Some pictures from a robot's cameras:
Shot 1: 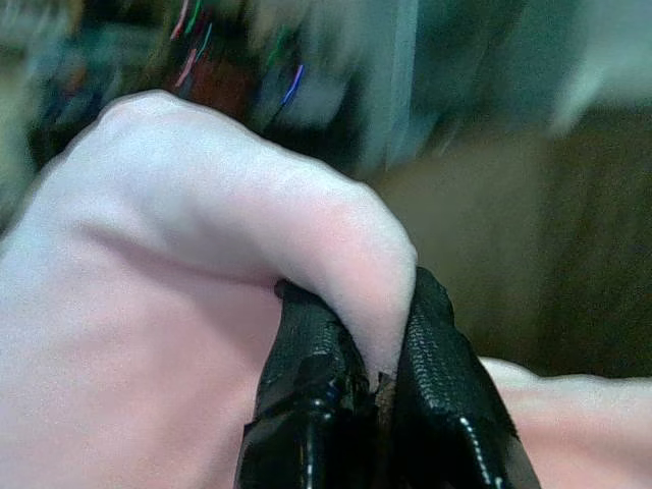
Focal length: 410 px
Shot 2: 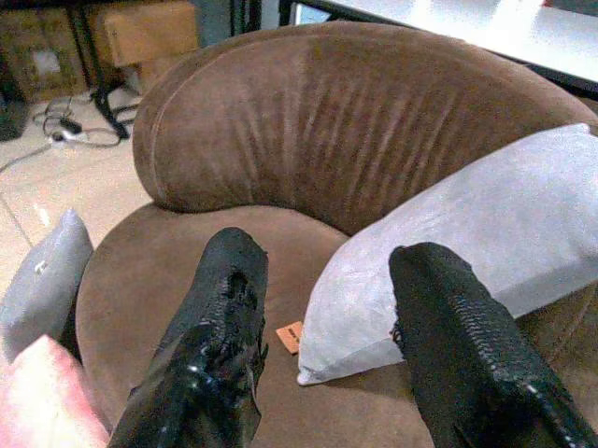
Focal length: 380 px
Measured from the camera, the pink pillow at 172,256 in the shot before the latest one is 4.3 inches away.
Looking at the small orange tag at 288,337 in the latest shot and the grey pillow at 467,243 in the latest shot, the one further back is the small orange tag.
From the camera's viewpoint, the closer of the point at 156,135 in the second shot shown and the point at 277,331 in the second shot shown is the point at 277,331 in the second shot shown.
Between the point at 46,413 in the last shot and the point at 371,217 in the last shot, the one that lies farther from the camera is the point at 371,217 in the last shot.
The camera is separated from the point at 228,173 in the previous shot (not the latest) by 3.5 inches.
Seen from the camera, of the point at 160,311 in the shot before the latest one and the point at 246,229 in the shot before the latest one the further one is the point at 160,311 in the shot before the latest one.
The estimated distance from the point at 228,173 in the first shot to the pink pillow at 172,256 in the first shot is 1.3 inches.
